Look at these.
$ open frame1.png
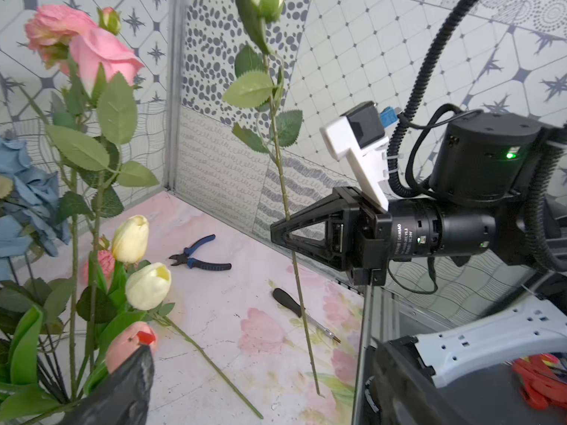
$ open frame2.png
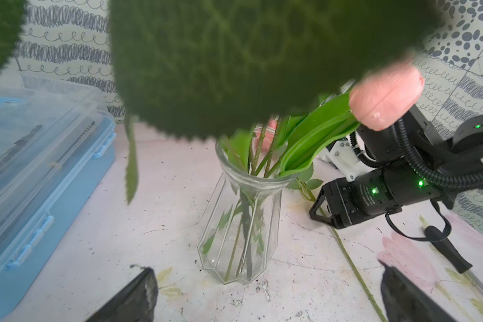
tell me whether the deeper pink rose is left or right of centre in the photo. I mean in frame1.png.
Left.

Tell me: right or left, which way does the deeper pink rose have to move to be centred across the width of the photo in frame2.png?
Left.

